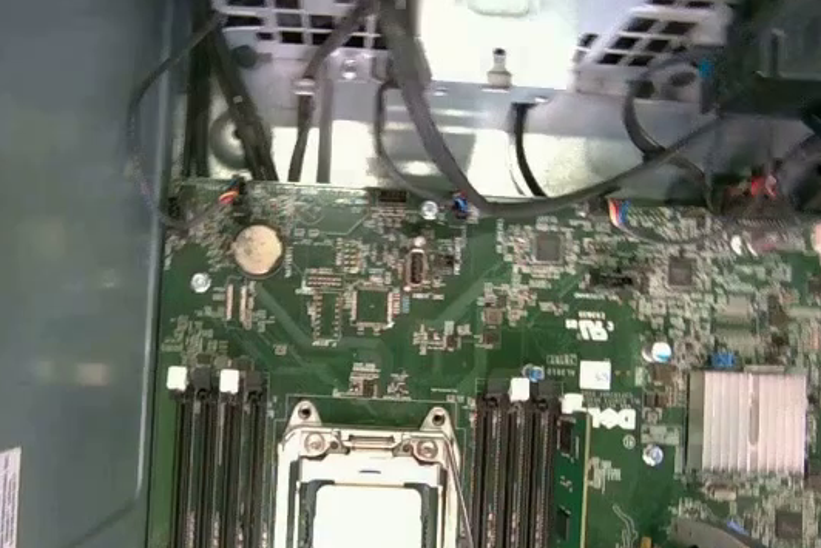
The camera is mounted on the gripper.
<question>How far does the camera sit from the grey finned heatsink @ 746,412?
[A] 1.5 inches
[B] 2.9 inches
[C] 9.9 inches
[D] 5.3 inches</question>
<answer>C</answer>
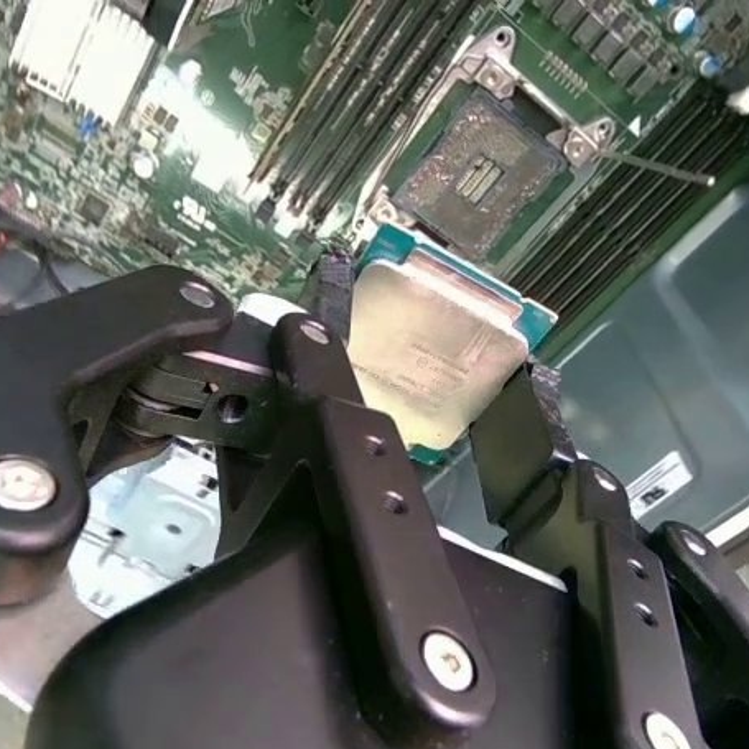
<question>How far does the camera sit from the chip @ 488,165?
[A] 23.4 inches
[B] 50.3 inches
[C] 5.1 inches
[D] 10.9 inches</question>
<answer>D</answer>
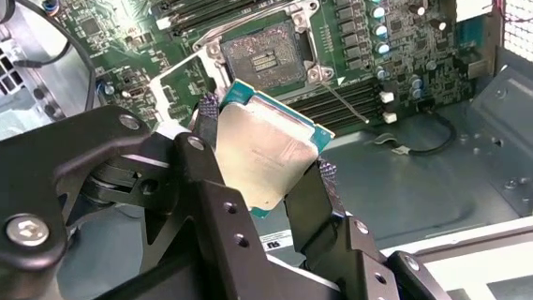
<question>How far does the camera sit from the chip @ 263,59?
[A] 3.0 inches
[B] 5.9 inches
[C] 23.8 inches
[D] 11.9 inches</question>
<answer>D</answer>
